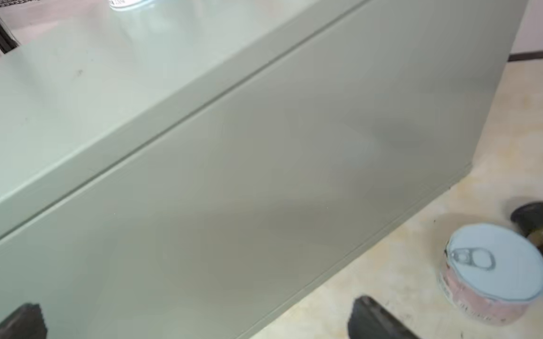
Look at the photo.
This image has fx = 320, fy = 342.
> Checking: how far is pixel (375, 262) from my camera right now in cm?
about 45.6 centimetres
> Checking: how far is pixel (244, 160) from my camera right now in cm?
about 22.4 centimetres
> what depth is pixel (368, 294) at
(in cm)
about 43.5 centimetres
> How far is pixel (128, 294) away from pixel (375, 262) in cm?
about 32.1 centimetres
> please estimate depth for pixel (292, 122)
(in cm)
about 23.1 centimetres
